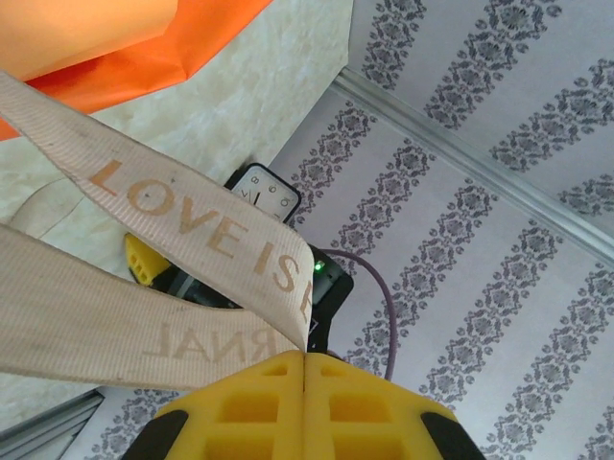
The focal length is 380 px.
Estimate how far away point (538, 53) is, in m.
0.437
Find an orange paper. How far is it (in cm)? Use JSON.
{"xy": [158, 62], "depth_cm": 16.1}
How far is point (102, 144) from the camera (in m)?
0.099
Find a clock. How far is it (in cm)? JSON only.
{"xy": [254, 182], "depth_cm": 55.7}
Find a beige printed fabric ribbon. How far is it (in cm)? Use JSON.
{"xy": [78, 323], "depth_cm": 10.6}
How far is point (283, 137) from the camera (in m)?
0.649
